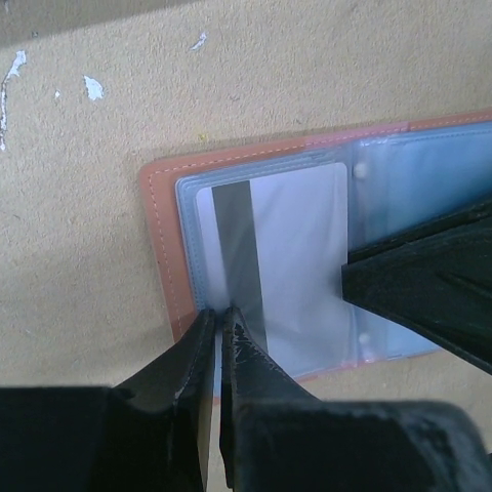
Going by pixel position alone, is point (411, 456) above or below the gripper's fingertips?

Below

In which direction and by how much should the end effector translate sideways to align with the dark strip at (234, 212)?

Right 0.5 centimeters

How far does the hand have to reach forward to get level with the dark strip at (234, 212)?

2.4 centimeters

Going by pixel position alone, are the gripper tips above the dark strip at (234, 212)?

No

